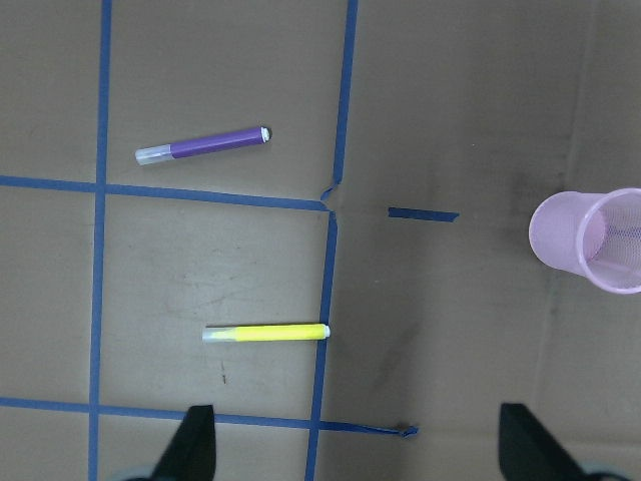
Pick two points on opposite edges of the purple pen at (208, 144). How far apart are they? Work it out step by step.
Physical span ~ 13.7 cm
Edge pixels: (135, 158), (270, 133)
Apparent span = sqrt((270 - 135)**2 + (158 - 133)**2) = 137 px
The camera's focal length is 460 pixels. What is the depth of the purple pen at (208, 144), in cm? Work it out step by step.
Depth = focal length * physical span / apparent span = 460 * 13.7 / 137 = 46.0 cm
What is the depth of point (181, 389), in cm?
50.0
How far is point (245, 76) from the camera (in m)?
0.463
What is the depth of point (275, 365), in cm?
49.9
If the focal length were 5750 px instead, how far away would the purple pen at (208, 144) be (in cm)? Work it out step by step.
Depth = focal length * physical span / apparent span = 5750 * 13.7 / 137 = 575.0 cm
